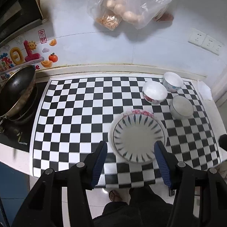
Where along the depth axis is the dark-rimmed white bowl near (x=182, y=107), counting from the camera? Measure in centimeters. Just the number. 46.0
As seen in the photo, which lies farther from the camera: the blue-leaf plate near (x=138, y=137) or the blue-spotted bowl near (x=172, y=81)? blue-spotted bowl
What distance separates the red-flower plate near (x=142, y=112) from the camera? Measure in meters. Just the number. 0.430
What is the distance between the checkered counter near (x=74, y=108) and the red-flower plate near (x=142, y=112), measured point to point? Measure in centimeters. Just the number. 29.1
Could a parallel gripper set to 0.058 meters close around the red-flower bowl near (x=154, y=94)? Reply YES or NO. NO
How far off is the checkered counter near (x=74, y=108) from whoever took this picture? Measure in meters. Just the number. 0.448
